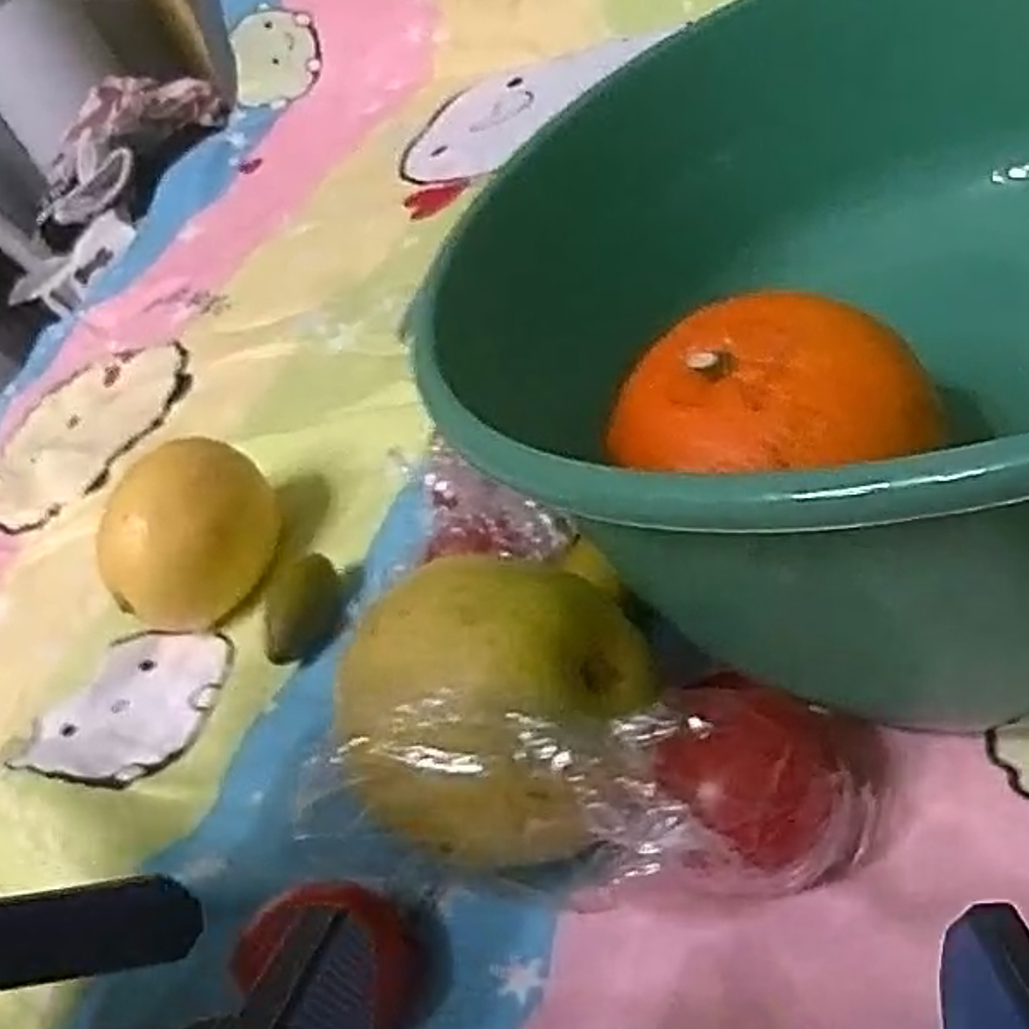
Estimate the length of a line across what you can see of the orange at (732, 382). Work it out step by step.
Actual size ≈ 5.6 cm
Edge pixels: (618, 388), (926, 372)
Size in the image = √((926 − 618)² + (388 − 372)²) = 308 px
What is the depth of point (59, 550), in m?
0.39
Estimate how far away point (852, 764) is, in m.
0.18
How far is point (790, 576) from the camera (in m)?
0.13
